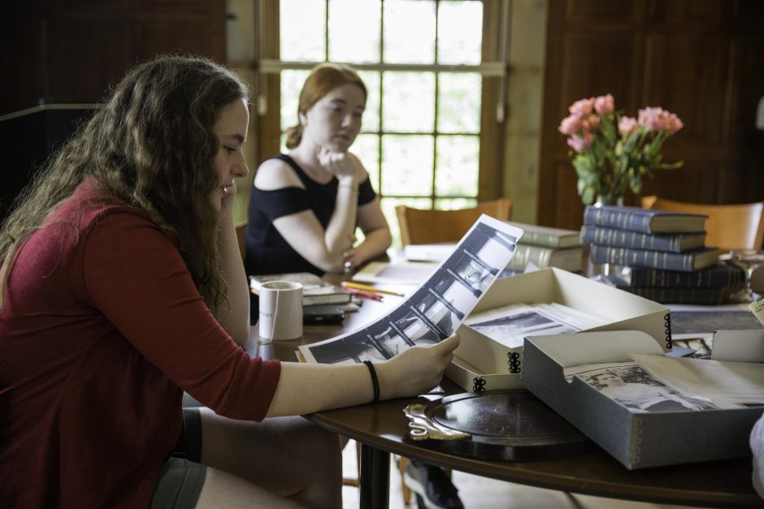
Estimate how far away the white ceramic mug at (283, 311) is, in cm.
134.9
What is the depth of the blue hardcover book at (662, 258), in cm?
173.6
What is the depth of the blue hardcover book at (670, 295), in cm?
171.8
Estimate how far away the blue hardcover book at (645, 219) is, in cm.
175.7
